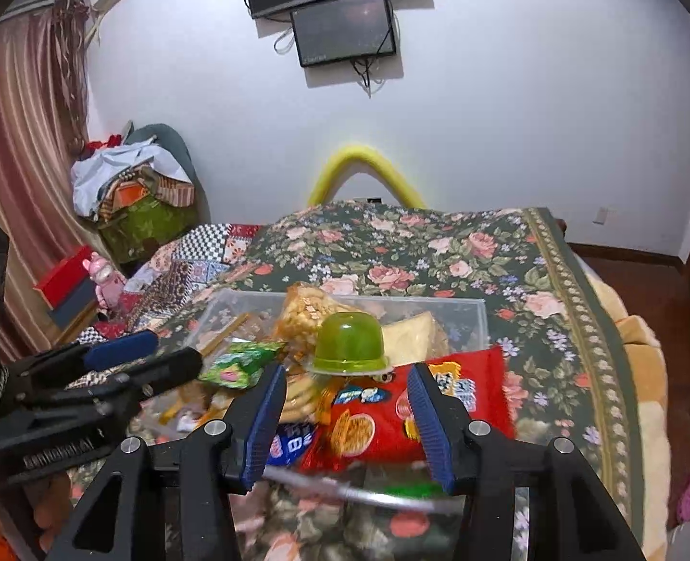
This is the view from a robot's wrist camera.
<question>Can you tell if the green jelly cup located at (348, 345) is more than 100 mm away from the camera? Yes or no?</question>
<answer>Yes.</answer>
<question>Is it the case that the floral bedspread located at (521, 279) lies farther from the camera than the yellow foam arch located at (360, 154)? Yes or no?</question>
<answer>No.</answer>
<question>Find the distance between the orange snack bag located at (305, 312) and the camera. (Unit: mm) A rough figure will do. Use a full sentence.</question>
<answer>From the viewpoint of this photo, the orange snack bag located at (305, 312) is 222 mm away.</answer>
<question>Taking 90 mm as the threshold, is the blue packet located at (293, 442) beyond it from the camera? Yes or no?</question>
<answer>Yes.</answer>
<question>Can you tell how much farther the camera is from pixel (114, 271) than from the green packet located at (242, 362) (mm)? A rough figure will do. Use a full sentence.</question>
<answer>Relative to the camera, pixel (114, 271) is deeper than the green packet located at (242, 362) by 620 mm.</answer>
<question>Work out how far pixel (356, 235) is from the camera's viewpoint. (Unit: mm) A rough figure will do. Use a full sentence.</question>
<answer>Relative to the camera, pixel (356, 235) sits at a depth of 533 mm.</answer>
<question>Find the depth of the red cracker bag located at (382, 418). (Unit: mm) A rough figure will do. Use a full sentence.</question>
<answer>The red cracker bag located at (382, 418) sits 144 mm from the camera.</answer>
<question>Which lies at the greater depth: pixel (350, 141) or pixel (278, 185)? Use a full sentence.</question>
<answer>Ranking pixel (350, 141) and pixel (278, 185) by depth, the farther comes out as pixel (278, 185).</answer>
